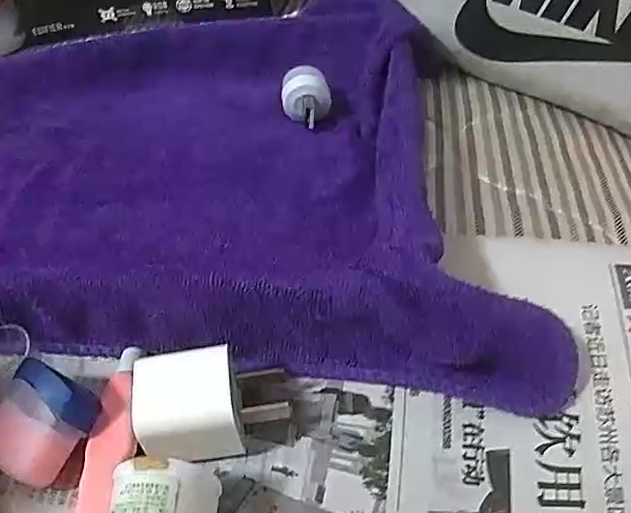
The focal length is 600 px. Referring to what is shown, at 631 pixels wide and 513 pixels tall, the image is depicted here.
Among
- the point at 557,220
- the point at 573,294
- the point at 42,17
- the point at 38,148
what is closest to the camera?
the point at 573,294

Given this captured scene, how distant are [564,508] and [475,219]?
12.4 cm

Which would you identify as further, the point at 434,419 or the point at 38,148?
the point at 38,148

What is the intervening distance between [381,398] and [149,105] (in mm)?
222

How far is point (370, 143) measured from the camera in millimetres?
270

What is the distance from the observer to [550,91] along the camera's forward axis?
0.966 feet

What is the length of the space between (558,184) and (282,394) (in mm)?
163

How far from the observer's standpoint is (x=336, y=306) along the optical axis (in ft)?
0.54

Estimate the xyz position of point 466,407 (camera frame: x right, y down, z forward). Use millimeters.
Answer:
(47, 44, 175)

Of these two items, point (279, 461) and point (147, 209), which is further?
point (147, 209)

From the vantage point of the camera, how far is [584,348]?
0.18 metres

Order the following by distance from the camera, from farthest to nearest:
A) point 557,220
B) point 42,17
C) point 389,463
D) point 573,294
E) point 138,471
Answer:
point 42,17
point 557,220
point 573,294
point 389,463
point 138,471

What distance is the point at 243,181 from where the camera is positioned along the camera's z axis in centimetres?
25.8

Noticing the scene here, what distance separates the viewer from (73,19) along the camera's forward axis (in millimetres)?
430

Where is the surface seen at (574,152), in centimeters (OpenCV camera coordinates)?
(12.9, -5.7, 27.7)

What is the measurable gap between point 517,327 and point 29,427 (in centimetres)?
14.4

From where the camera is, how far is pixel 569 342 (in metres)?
0.16

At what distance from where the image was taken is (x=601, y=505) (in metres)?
0.15

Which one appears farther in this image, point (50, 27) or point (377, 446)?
point (50, 27)

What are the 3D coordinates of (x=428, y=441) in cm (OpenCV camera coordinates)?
(3.4, 5.3, 16.7)

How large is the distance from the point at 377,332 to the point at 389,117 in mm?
107

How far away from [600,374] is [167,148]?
0.711 ft

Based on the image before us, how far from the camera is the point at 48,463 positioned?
152mm
